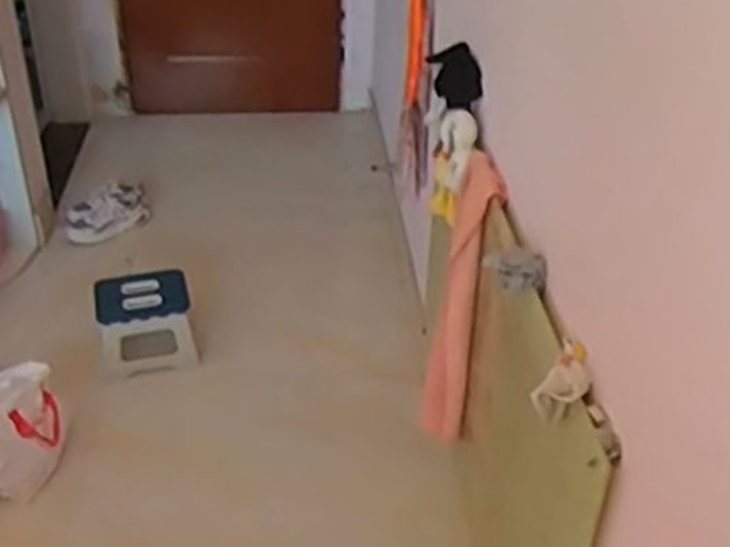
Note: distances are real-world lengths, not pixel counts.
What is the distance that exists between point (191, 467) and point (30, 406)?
0.41m

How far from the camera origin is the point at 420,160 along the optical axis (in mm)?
2448

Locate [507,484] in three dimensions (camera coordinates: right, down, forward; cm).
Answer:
(27.0, 40.0, 169.0)

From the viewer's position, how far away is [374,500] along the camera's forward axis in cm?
181.5

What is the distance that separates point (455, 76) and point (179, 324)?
3.590 ft

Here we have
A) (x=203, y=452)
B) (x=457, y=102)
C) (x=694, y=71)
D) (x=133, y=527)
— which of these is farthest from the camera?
(x=203, y=452)

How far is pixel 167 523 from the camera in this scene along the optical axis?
6.157ft

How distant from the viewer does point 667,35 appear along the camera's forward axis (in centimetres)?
160.2

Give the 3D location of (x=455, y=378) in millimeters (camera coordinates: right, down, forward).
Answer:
(177, 205, 1734)

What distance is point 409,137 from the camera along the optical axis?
2.50 meters

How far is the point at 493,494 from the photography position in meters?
1.73

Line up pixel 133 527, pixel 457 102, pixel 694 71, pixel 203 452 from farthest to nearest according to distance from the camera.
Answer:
1. pixel 203 452
2. pixel 133 527
3. pixel 457 102
4. pixel 694 71

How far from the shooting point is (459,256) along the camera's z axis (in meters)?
1.59

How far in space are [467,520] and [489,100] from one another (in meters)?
0.83

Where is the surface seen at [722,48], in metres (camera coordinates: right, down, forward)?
(0.605, -0.381, 1.501)

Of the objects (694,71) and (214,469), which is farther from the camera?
(214,469)

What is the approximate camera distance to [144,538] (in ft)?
6.15

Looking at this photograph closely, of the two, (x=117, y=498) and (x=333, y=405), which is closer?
(x=117, y=498)

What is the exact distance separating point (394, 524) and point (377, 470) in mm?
197

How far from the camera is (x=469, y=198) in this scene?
1.54 m

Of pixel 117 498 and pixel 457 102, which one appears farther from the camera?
pixel 117 498

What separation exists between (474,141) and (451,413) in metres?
0.54

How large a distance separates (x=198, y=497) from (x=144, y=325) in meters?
0.66
